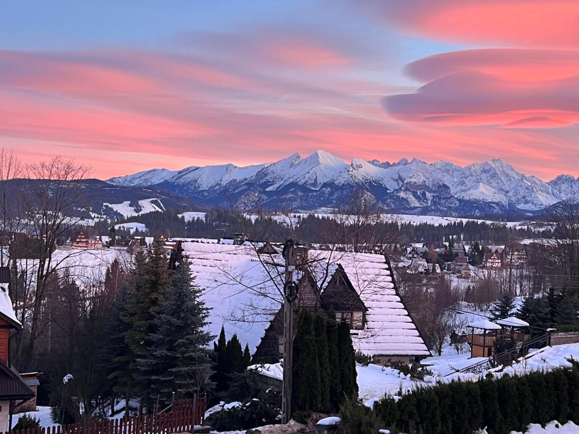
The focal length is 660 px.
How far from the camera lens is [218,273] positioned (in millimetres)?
39278

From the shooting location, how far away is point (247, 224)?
30526 millimetres

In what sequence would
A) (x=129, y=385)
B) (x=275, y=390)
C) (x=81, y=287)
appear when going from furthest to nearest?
1. (x=81, y=287)
2. (x=129, y=385)
3. (x=275, y=390)

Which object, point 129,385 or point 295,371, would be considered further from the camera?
point 129,385

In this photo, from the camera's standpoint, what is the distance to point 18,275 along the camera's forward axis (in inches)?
1759

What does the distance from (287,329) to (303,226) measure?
4629 centimetres

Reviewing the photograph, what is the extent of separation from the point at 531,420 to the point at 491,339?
30.5m

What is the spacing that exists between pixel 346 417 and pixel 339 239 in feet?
165

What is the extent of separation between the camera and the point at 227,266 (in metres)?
40.1

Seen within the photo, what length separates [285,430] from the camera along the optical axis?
814 inches

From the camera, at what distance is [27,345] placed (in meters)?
39.9

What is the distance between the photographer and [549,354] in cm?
3553

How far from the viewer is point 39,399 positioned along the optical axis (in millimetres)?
39465

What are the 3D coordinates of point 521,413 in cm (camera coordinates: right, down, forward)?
(695, 589, 1957)

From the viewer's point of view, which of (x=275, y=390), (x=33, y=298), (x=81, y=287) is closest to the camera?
(x=275, y=390)

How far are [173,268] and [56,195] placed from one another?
1125 cm

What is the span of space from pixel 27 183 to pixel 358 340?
27.8 meters

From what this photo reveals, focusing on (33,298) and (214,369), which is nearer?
(214,369)

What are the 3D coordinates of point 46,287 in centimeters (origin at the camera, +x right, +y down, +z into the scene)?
(-1700, 495, 4673)

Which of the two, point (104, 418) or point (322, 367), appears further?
point (104, 418)

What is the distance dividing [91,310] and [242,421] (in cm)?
1455

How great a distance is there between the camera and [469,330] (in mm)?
71906

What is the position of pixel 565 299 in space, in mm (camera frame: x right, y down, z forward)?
(19451, 5804, 46277)
